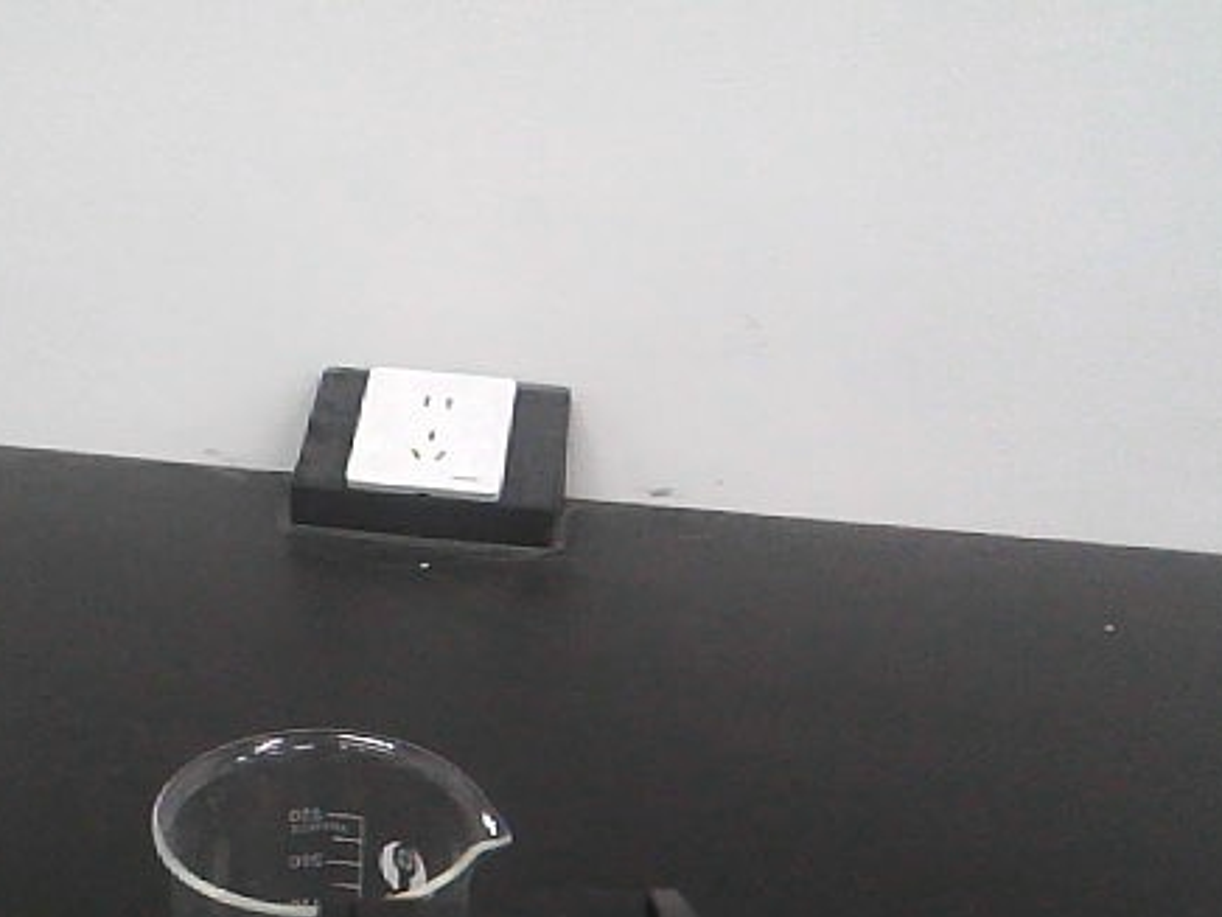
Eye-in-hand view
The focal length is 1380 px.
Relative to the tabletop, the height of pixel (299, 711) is zero inches.
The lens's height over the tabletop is eleven inches.
